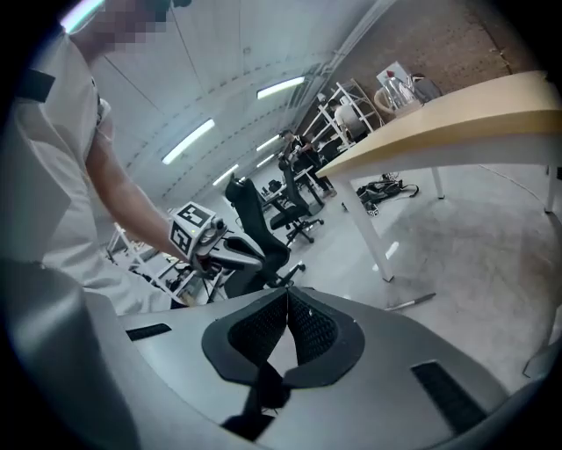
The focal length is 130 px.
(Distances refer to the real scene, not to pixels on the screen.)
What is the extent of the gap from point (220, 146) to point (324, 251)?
3621 millimetres

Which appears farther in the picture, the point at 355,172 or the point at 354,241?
the point at 354,241

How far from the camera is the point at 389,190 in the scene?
44.39 inches

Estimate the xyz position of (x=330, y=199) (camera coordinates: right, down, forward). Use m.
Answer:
(0.780, -0.475, 2.234)

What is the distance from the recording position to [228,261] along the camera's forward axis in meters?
0.22

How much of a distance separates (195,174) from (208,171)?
534mm

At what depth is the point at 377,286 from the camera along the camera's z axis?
638 mm

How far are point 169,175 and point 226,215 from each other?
212.0 cm

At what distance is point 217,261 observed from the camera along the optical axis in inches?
8.93

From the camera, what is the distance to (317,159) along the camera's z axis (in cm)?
216.7

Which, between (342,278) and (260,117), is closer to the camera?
(342,278)

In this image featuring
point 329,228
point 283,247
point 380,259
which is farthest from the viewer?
point 329,228

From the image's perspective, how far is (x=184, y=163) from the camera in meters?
2.48

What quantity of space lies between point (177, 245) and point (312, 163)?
2.32 m

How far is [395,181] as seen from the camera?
1107 mm

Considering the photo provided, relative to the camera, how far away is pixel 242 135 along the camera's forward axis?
3.22 meters

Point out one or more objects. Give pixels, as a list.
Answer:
- broom handle [409, 303]

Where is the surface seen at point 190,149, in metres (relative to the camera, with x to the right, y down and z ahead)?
(-2.054, -1.670, 2.270)
